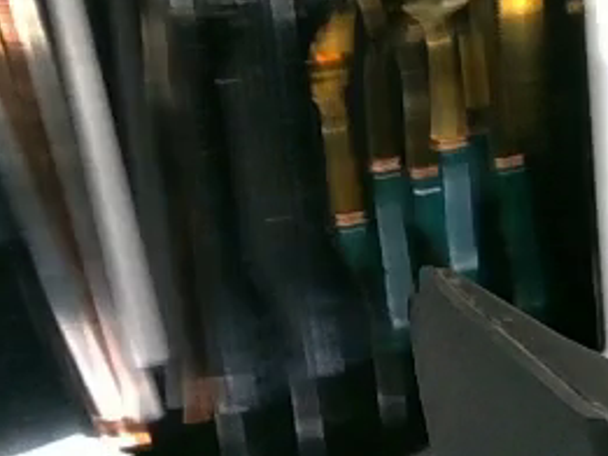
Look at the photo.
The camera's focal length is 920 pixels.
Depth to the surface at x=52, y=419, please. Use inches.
Looks like 12.3 in.
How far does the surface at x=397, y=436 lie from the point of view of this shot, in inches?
The camera is 14.8 in from the surface at x=397, y=436.
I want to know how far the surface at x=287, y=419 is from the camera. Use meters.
Around 0.365 m.
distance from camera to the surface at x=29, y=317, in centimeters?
I'd say 30.3 cm.
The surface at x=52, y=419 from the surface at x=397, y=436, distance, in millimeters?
About 140 mm.
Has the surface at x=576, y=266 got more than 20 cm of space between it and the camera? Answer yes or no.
yes
